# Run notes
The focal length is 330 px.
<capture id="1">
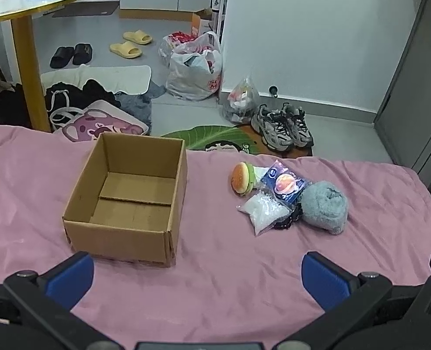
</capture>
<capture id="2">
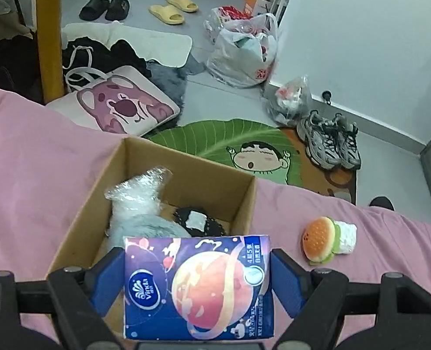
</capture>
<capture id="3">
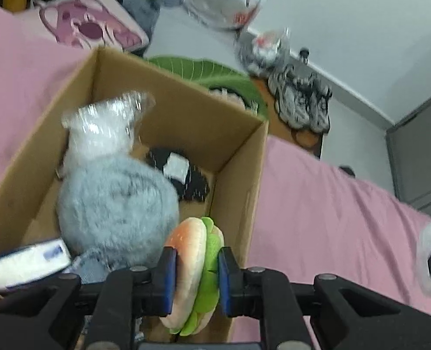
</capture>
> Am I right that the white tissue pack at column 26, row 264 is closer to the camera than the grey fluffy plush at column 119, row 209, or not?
yes
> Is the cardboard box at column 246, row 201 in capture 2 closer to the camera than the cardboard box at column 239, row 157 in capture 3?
no
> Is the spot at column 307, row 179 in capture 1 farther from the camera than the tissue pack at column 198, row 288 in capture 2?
yes
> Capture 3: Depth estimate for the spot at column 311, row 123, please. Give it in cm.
111.7 centimetres
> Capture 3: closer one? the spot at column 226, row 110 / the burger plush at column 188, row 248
the burger plush at column 188, row 248
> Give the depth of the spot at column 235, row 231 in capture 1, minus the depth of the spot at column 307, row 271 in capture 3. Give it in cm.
20.6 centimetres
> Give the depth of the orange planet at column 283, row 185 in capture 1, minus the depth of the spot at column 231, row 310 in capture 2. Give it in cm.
44.3 centimetres
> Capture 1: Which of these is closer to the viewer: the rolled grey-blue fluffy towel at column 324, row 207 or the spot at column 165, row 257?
the spot at column 165, row 257
